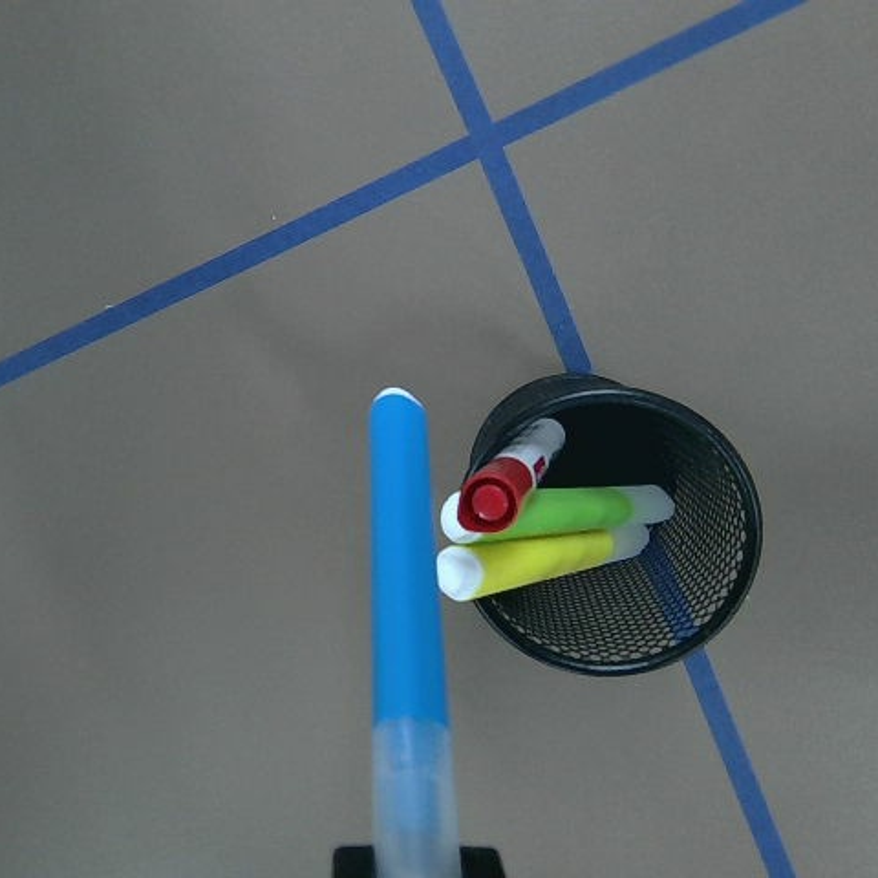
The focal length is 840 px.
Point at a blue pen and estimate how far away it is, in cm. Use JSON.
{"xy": [417, 840], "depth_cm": 14.2}
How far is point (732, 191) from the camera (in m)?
0.324
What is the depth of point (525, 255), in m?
0.339
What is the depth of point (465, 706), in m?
0.372
